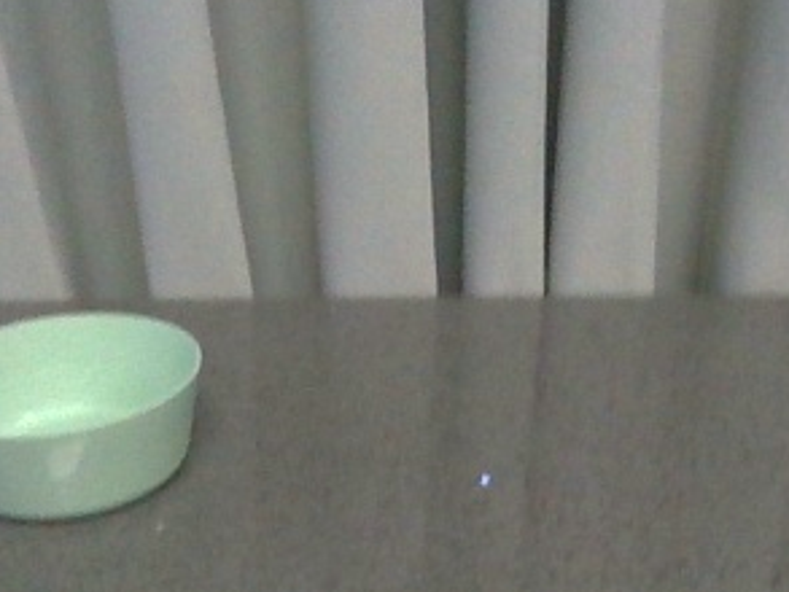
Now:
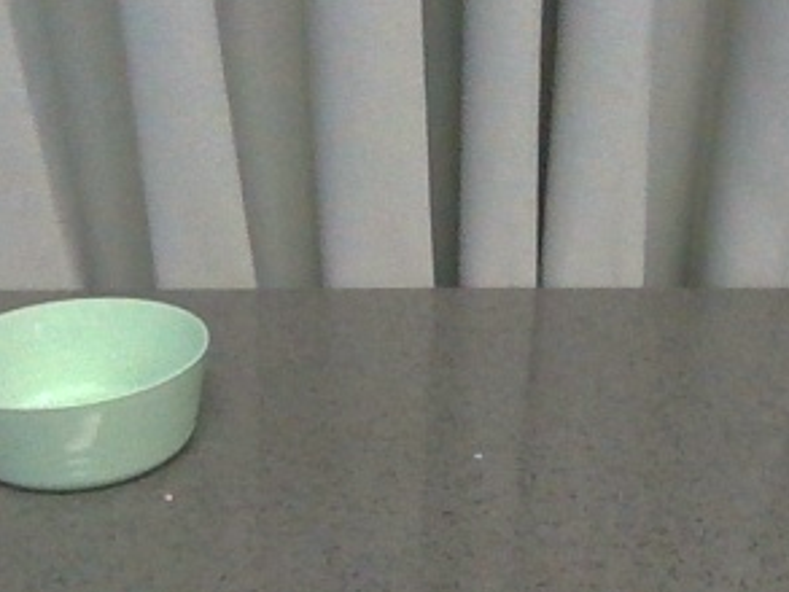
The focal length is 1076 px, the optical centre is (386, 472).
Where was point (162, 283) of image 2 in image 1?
[156, 293]
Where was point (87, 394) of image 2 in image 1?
[73, 418]
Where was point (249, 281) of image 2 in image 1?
[245, 290]
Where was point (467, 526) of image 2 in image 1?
[473, 558]
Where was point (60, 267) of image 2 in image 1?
[50, 275]
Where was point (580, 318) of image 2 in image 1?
[589, 330]
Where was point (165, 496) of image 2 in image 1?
[156, 526]
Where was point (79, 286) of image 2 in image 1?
[70, 296]
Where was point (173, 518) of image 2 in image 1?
[164, 550]
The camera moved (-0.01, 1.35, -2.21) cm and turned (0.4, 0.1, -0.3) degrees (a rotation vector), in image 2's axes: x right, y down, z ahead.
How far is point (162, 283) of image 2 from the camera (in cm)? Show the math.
In image 1: (156, 293)
Lens distortion: small
Without the rotation = (156, 293) rotated by (-0.4, -0.1, 0.3) degrees = (155, 299)
Shift in y = 299 - 283 = 16 px
Pixels from centre = 299 - 472 = -173 px
Depth = (focal length * move down - pixels from centre * move ahead) / shift = (1076 * 1.35 - (-173) * (-2.21)) / 16 = (1452.6 - 382.33) / 16 = 1070.27 / 16 = 66.9 cm
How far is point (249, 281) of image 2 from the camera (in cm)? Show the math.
In image 1: (245, 290)
Lens distortion: small
Without the rotation = (245, 290) rotated by (-0.4, -0.1, 0.3) degrees = (244, 297)
Shift in y = 297 - 281 = 16 px
Pixels from centre = 297 - 472 = -175 px
Depth = (focal length * move down - pixels from centre * move ahead) / shift = (1076 * 1.35 - (-175) * (-2.21)) / 16 = (1452.6 - 386.75) / 16 = 1065.85 / 16 = 66.6 cm
